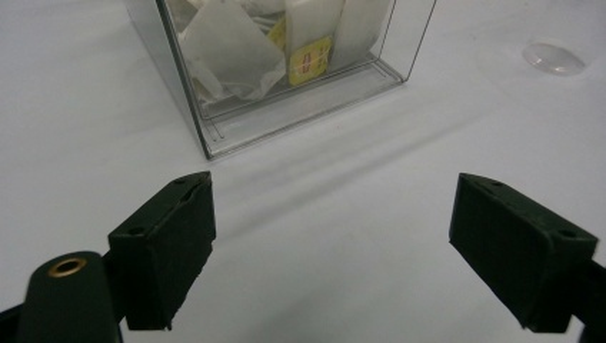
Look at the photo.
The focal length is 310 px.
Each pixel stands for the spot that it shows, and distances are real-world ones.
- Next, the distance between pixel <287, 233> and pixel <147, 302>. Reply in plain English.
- Best guess: 3.7 inches.
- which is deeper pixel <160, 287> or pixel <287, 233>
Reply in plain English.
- The more distant is pixel <287, 233>.
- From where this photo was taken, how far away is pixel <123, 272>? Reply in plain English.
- Pixel <123, 272> sits about 2.5 inches away.
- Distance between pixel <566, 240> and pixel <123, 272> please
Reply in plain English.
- About 3.5 inches.
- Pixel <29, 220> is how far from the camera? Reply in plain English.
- Around 6.1 inches.
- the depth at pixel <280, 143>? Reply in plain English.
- Pixel <280, 143> sits about 7.6 inches away.
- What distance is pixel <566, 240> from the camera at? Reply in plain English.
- 2.4 inches from the camera.
